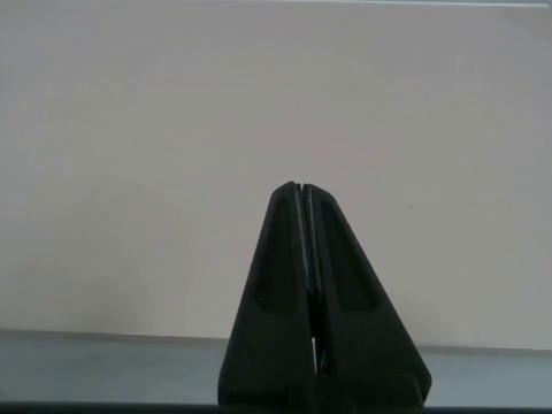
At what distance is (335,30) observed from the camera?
498 mm

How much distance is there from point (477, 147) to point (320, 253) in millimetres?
342

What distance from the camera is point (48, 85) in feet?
1.42

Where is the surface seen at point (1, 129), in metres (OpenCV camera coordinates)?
(-0.290, -0.082, 0.391)

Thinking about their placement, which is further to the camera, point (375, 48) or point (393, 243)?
point (375, 48)

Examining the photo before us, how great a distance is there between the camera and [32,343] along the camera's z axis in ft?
0.88

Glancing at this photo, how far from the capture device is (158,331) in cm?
26.7

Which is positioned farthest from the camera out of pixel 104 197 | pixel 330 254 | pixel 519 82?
pixel 519 82

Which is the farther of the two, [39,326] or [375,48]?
[375,48]

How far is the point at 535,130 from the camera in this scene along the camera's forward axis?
0.38m

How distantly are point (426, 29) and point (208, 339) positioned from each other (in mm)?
475

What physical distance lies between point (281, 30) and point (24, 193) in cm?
36.3

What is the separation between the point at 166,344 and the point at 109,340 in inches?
1.61

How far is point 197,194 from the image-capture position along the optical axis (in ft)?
1.11

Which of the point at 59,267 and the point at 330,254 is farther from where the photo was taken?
the point at 59,267

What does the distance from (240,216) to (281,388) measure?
265 millimetres

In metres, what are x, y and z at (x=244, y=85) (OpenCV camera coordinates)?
(-0.036, -0.139, 0.429)

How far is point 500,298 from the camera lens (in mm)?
273

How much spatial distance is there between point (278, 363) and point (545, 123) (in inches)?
17.15

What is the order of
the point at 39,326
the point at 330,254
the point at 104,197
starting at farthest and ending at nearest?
the point at 104,197
the point at 39,326
the point at 330,254

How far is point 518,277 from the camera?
283mm

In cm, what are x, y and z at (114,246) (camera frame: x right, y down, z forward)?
(-13.3, 3.3, 30.7)

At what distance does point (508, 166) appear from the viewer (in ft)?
1.15
